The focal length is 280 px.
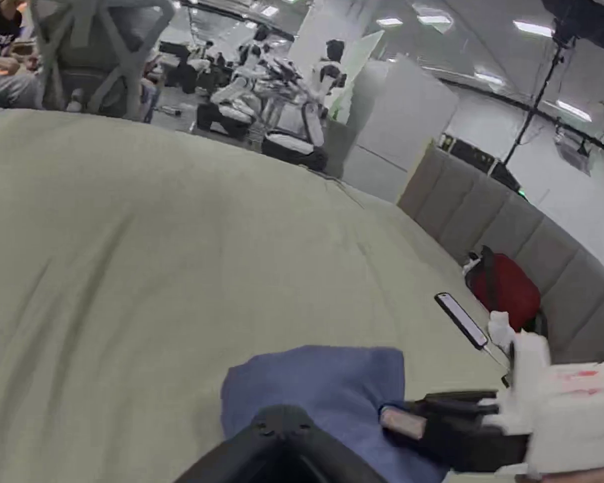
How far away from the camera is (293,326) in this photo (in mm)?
322

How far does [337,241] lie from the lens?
0.601 m

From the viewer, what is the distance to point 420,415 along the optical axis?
189 millimetres

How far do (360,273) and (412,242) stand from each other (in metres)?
0.451

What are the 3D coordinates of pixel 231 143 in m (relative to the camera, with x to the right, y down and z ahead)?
(-0.821, -1.196, 3.235)

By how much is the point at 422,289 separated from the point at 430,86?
320.3 centimetres

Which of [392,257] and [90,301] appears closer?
[90,301]

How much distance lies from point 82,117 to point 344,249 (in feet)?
2.960

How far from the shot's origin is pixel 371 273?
54.9 cm

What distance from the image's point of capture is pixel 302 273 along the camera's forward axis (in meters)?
0.432

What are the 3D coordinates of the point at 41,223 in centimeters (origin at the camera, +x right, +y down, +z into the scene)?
(-32.9, -4.0, 26.3)

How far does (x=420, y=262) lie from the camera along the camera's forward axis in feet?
2.501

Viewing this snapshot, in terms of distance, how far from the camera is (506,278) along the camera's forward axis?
0.723m

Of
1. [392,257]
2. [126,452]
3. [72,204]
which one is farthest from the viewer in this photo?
[392,257]

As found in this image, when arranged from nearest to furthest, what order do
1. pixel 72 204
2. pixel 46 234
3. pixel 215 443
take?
pixel 215 443
pixel 46 234
pixel 72 204

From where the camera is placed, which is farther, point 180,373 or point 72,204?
point 72,204

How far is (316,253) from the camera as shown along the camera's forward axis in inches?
20.17

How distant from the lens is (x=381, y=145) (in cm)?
319.9

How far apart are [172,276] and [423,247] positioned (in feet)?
2.739

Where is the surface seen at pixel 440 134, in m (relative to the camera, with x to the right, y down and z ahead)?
(1.722, -1.380, 3.186)

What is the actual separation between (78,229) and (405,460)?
0.431 m

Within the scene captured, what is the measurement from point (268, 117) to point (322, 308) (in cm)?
388.7

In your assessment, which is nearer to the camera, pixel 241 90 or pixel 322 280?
pixel 322 280
